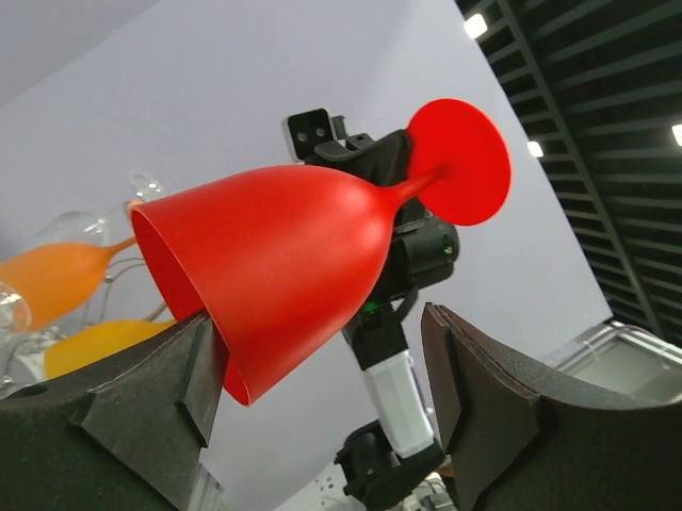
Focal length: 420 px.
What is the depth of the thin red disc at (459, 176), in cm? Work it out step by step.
Actual size ≈ 6.8 cm
Edge pixels: (458, 100), (461, 224)
Size in the image = √((461 - 458)² + (224 - 100)²) = 124 px
Distance from the camera = focal length · actual size / size in the image = 420 · 6.8 / 124 = 23.0 cm
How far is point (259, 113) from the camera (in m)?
0.76
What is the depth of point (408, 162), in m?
0.26
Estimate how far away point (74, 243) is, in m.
0.45
